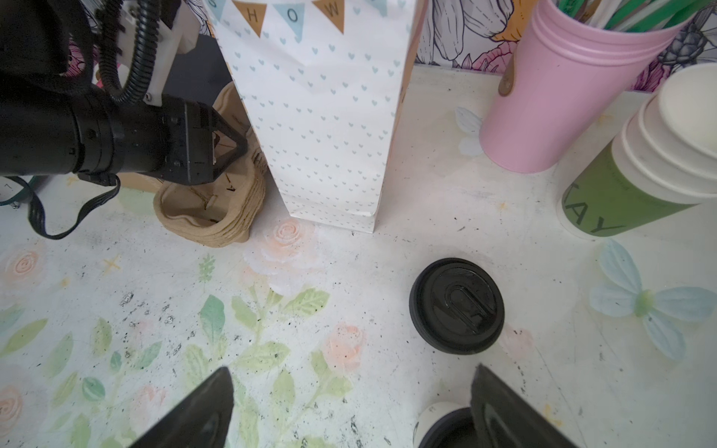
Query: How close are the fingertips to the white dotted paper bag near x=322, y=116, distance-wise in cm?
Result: Around 14.8 centimeters.
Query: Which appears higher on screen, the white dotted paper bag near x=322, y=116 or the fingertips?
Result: The white dotted paper bag near x=322, y=116.
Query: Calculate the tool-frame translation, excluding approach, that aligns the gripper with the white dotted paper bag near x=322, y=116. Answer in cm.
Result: Left 1.7 centimeters / up 7.9 centimeters.
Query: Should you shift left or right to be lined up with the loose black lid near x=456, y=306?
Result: Right.
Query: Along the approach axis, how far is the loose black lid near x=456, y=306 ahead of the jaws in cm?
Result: Around 12.4 centimeters.
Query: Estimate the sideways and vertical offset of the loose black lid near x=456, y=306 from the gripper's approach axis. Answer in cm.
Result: Right 10.3 centimeters / down 7.7 centimeters.
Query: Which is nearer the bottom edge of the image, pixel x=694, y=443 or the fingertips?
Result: Pixel x=694, y=443.
